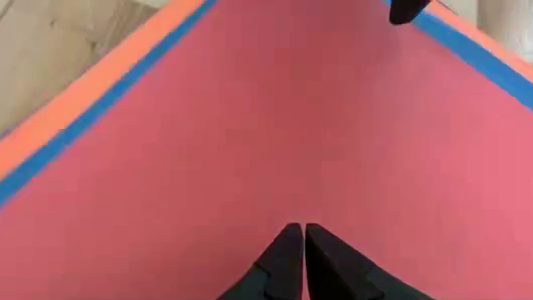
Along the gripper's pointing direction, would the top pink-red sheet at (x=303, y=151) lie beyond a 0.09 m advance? nope
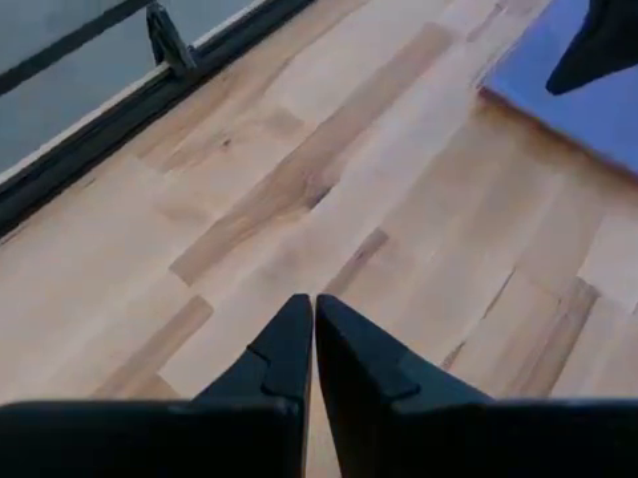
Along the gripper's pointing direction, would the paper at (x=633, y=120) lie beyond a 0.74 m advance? nope
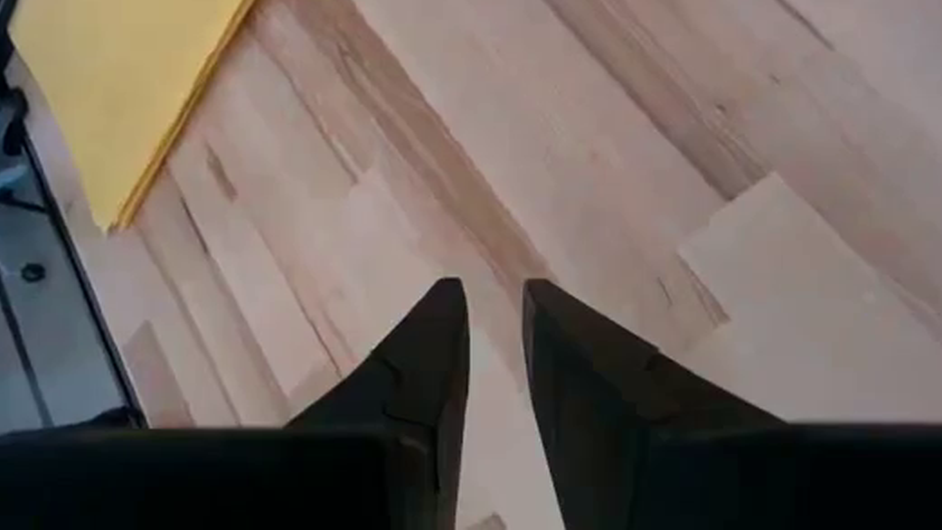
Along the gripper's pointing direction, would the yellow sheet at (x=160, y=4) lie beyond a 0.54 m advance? nope
